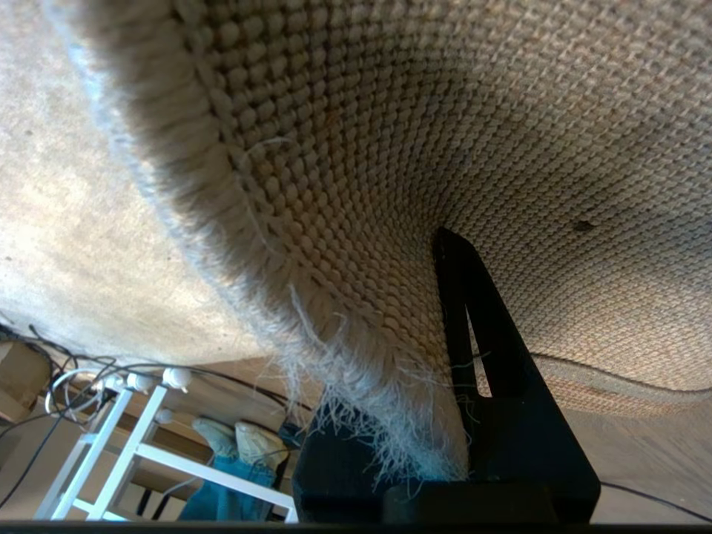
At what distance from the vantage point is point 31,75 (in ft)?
0.99

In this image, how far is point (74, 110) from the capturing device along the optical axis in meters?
0.32

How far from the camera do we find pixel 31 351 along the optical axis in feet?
3.90

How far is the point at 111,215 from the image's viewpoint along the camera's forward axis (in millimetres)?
443

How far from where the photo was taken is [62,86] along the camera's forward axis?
11.90 inches

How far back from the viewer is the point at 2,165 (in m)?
0.42

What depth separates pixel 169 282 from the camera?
21.72 inches

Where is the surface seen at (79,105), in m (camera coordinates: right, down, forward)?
(-0.177, -0.104, 0.321)

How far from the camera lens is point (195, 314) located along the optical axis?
62.9 centimetres

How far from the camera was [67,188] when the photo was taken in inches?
16.56
